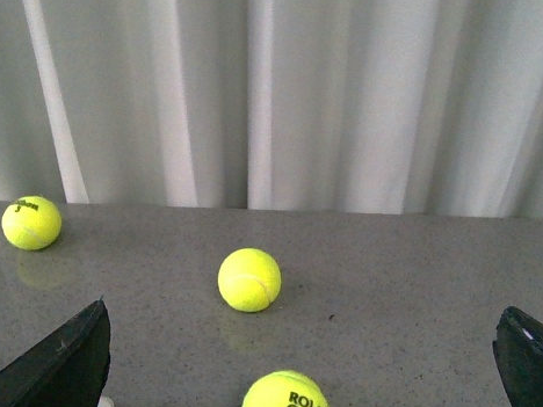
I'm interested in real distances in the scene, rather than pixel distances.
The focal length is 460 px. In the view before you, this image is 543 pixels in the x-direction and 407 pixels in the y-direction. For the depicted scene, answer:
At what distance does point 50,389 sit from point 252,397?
300mm

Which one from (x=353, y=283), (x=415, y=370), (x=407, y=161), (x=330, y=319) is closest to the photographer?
(x=415, y=370)

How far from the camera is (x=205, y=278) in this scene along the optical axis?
56.0cm

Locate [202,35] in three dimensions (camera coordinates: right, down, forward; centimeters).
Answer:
(-8.8, -21.3, 58.6)

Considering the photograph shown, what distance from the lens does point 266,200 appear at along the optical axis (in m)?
0.703

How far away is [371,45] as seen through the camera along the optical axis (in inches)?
23.63

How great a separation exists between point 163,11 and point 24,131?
29.5cm

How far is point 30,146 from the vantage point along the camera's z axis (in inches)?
27.40

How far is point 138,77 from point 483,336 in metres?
0.535

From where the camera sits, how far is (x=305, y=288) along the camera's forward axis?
1.805ft

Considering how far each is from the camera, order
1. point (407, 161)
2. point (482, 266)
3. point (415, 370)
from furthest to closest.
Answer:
point (407, 161), point (482, 266), point (415, 370)

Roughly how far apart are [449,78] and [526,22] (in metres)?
0.107

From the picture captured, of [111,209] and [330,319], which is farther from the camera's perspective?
[111,209]

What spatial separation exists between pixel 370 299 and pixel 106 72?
457 mm

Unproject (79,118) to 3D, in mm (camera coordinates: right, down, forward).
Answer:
(-267, -118, 634)

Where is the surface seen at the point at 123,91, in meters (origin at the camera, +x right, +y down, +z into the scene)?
(-0.209, -0.159, 0.648)

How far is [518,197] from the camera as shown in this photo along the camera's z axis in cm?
73.4

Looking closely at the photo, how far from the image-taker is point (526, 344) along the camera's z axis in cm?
8.9

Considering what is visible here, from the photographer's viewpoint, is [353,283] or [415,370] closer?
[415,370]

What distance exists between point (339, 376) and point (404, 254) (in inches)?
9.39

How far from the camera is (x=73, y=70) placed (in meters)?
0.601

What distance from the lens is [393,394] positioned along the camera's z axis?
16.43 inches

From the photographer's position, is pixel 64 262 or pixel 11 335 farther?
pixel 64 262
